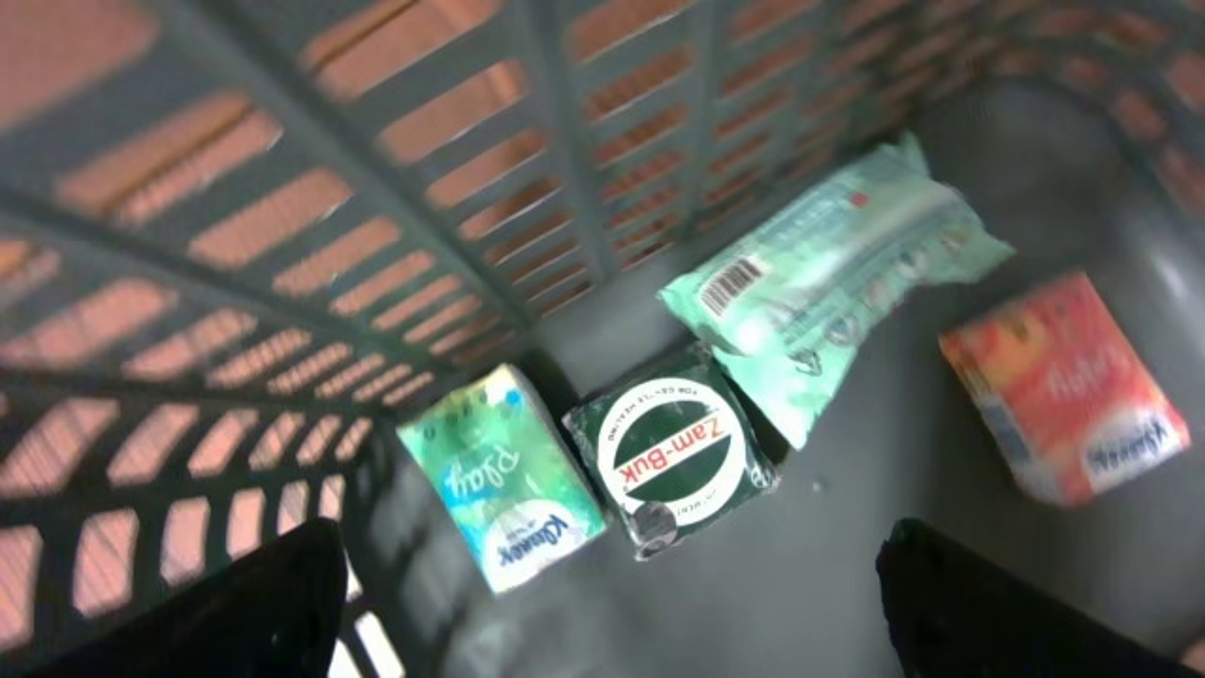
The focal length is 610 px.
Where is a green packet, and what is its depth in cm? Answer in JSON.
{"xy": [482, 443], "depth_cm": 23.1}
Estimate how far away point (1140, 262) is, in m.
0.26
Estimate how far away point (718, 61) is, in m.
0.14
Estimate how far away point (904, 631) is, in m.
0.08
